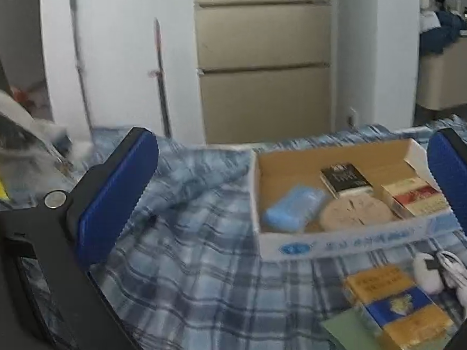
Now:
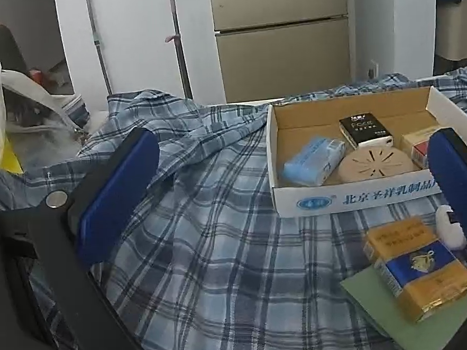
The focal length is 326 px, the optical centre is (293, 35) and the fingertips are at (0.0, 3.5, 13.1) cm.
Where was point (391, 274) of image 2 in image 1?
[370, 315]
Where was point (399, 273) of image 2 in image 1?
[378, 315]
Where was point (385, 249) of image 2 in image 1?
[364, 293]
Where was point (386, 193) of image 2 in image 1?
[366, 241]
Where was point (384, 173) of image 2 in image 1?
[364, 222]
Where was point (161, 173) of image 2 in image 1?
[144, 211]
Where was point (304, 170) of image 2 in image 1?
[287, 217]
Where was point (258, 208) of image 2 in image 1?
[241, 250]
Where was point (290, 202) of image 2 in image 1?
[272, 247]
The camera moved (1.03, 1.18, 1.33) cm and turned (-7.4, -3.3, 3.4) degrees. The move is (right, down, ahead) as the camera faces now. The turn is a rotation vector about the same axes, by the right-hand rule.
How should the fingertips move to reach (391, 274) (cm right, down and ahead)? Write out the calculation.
Same point in image 1: (370, 315)
Lens distortion: too large to triangulate
Estimated depth ≈ 17.5 cm
Right of the camera ≈ 6.8 cm
Down from the camera ≈ 16.7 cm
From the fingertips = (right, down, depth) − fingertips = (6.8, 16.7, 17.5) − (0.0, 3.5, 13.1) = (6.8, 13.2, 4.4) cm
Is that point where the fingertips would close? no
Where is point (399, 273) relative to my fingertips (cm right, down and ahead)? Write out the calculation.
Same point in image 1: (378, 315)
Lens distortion: too large to triangulate
Estimated depth ≈ 17.2 cm
Right of the camera ≈ 7.3 cm
Down from the camera ≈ 16.5 cm
From the fingertips = (right, down, depth) − fingertips = (7.3, 16.5, 17.2) − (0.0, 3.5, 13.1) = (7.3, 13.0, 4.1) cm
Is that point where the fingertips would close? no
